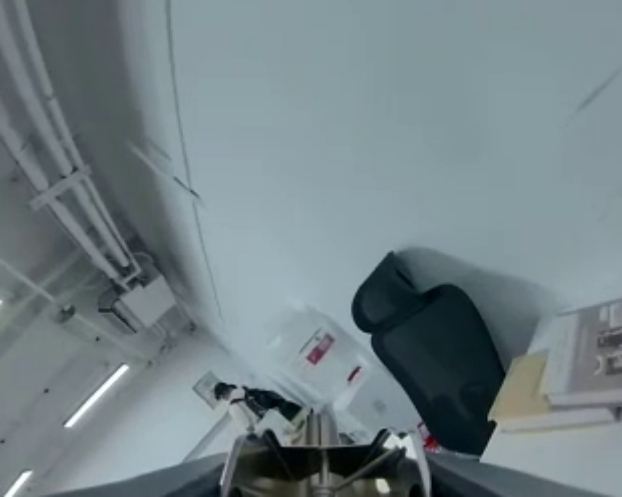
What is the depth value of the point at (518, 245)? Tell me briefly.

Estimated at 0.60 meters.

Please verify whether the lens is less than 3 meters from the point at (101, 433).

No

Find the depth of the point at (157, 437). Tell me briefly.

About 4.95 meters from the camera.

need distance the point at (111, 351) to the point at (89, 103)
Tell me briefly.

It's about 4.19 meters.

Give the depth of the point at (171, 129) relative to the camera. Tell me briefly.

1.37 meters or so.

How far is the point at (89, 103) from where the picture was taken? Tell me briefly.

Close to 1.92 meters.

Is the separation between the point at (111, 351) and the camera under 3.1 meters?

No

